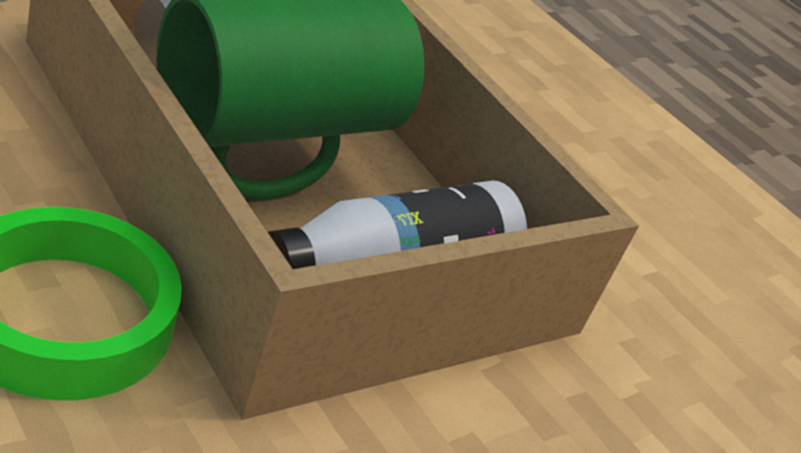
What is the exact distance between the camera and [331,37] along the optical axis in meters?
0.519

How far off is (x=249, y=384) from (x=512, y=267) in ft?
0.427

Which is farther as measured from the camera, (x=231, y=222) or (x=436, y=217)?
(x=436, y=217)

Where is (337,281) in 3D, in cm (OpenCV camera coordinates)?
(-2.5, 2.2, 42.7)

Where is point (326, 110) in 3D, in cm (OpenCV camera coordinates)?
(-3.6, -5.7, 52.8)

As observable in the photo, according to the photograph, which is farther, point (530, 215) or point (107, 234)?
point (530, 215)

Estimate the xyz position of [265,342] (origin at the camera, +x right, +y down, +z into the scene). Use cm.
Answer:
(-5.4, 4.6, 42.8)

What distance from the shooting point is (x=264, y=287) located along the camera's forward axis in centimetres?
42.3

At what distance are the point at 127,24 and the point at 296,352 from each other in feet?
0.961

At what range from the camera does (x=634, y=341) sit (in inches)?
22.74

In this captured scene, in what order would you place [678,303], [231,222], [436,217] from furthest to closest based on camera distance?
[678,303] > [436,217] > [231,222]

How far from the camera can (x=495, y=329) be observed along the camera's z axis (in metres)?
0.519

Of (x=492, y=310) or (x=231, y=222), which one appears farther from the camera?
(x=492, y=310)

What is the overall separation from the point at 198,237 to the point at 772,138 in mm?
2401

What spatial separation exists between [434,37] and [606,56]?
86.31 inches

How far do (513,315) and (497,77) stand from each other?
0.962ft

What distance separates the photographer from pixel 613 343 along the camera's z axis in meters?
0.571

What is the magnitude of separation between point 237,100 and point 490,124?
0.517 ft

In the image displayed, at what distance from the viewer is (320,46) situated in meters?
0.515

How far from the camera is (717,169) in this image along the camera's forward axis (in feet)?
2.494

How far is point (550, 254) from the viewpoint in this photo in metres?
0.499

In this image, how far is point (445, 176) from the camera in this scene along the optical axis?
2.067 feet

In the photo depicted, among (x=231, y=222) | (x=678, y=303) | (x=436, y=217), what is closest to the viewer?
(x=231, y=222)
